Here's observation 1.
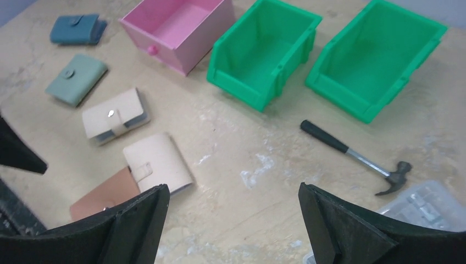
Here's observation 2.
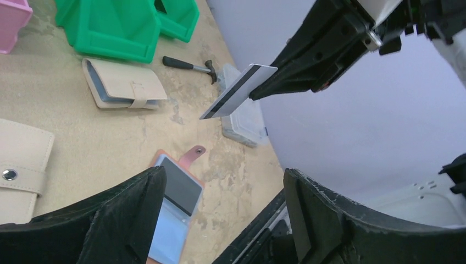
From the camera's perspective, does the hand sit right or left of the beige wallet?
right
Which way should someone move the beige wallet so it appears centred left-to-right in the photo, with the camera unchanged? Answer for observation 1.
right
